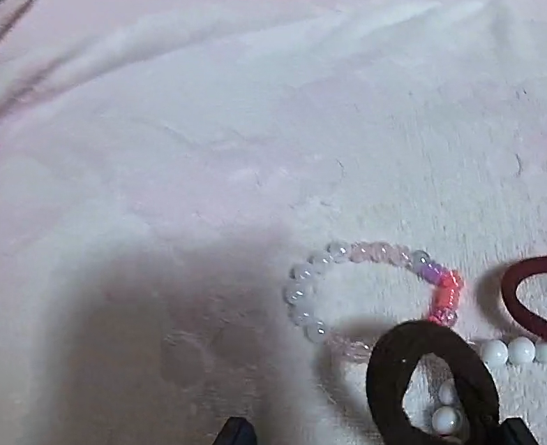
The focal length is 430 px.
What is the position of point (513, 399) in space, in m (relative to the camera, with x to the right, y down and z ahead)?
(0.071, 0.052, 0.106)

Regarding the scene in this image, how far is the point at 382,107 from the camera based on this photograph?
0.21m

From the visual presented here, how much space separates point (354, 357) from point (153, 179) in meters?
0.13

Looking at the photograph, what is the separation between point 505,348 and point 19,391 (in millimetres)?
179

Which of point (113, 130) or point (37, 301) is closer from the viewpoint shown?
point (37, 301)

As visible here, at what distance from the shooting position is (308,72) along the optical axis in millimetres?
255

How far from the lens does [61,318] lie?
0.514 ft

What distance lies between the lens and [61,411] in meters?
0.13

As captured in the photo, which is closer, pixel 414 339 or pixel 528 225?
pixel 414 339

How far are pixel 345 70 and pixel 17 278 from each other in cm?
21.1

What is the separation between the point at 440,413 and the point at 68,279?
15.5cm

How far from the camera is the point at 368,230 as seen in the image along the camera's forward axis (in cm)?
15.8

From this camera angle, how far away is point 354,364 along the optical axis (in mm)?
125

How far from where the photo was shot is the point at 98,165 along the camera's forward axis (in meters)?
0.23

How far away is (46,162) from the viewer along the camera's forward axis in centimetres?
25.0

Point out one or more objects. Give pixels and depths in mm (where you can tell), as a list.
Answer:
- pale pink towel (303, 114): 218 mm
- thick dark brown fabric ring (432, 402)

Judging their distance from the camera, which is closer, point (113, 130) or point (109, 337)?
point (109, 337)

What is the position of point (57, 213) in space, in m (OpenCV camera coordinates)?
(-0.113, -0.010, 0.204)
